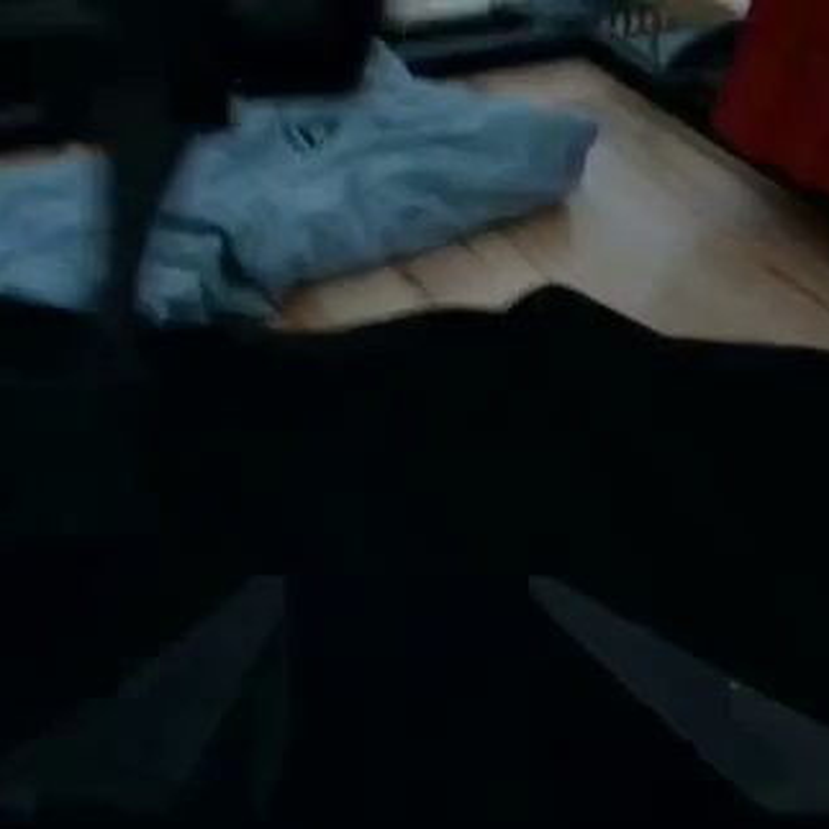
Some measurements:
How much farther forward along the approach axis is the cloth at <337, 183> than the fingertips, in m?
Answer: 0.347
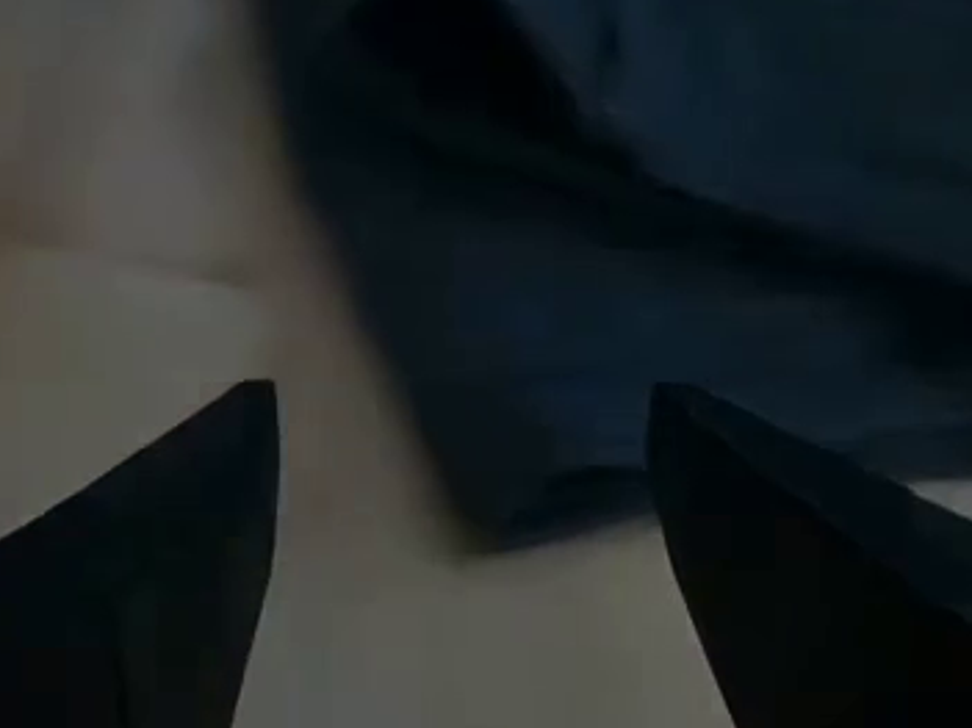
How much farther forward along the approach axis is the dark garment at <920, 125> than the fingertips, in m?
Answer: 0.078
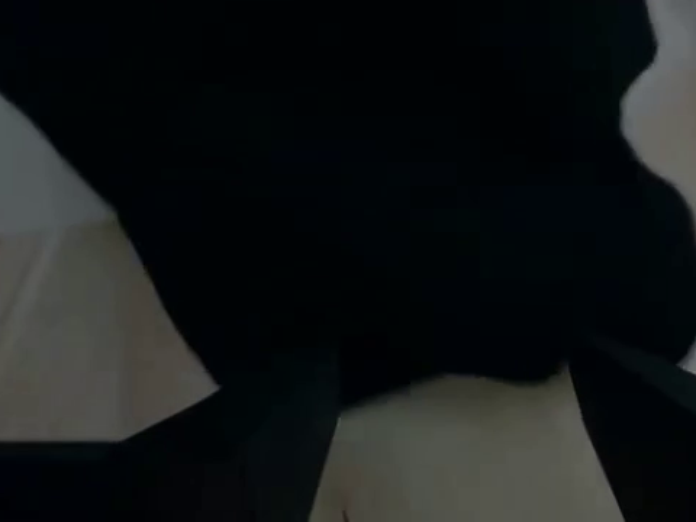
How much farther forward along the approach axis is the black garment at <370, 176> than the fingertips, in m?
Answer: 0.053
